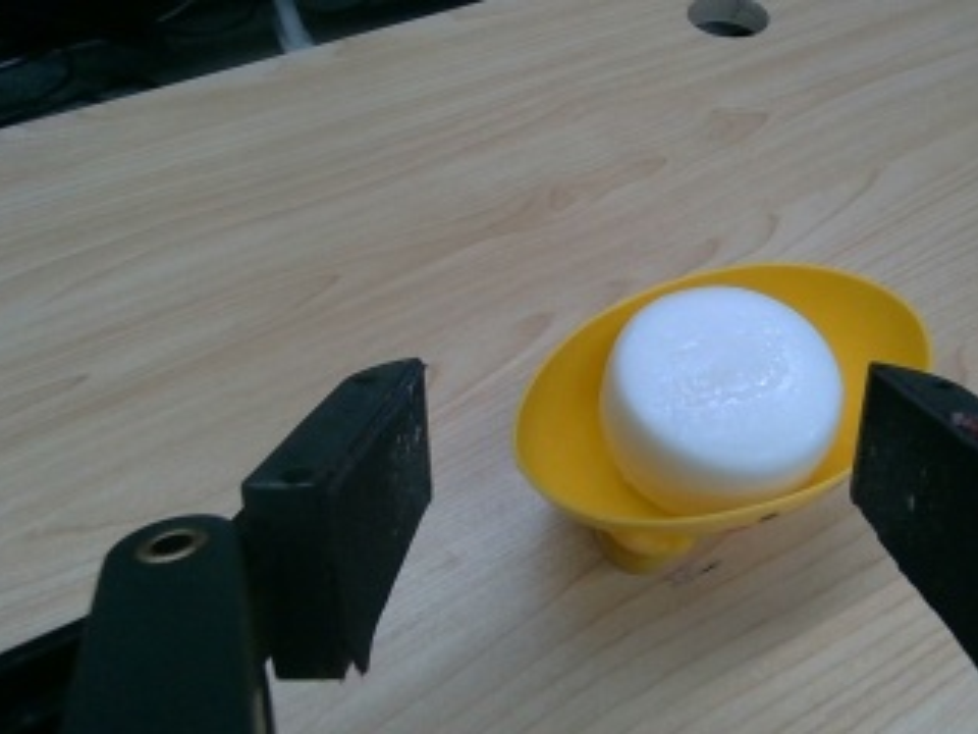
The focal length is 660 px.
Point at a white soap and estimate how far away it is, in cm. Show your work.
Location: (722, 383)
Edges: (602, 420), (839, 372)
Size in pixels = sqrt((839 - 602)^2 + (420 - 372)^2) = 242 px
Actual size ≈ 6.5 cm
Depth = focal length * actual size / size in pixels = 660 * 6.5 / 242 = 17.7 cm
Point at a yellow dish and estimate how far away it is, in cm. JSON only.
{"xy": [866, 322], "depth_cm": 20.5}
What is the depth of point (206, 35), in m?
1.412
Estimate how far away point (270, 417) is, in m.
0.238
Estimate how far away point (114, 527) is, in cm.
21.4
